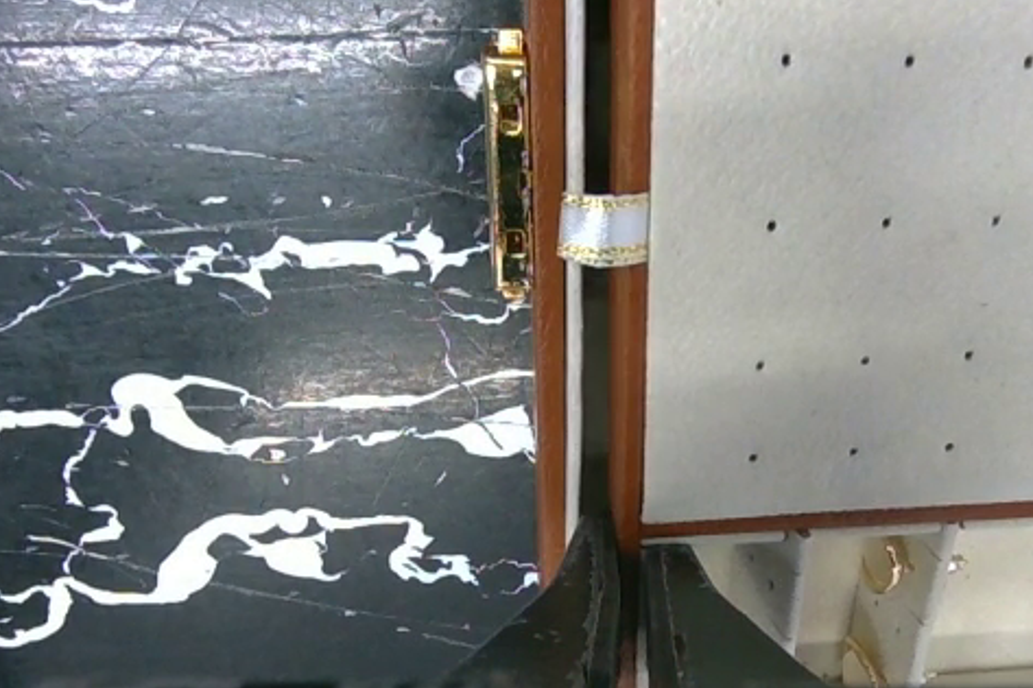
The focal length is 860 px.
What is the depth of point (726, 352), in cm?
11.3
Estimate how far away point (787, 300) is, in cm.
11.1
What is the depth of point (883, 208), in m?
0.107
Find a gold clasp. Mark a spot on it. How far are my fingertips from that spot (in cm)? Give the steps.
Where the fingertips would meet: pixel (631, 533), depth ≈ 14.9 cm
Gold clasp: pixel (505, 57), depth ≈ 11.2 cm
Forward = object depth - fingertip depth = 11.2 - 14.9 = -3.7 cm
Right of the fingertips ≈ -1.6 cm
Down from the fingertips ≈ -6.7 cm
Total distance = √(forward² + right² + down²) = √((-3.7)² + (-1.6)² + (-6.7)²) = 7.8 cm
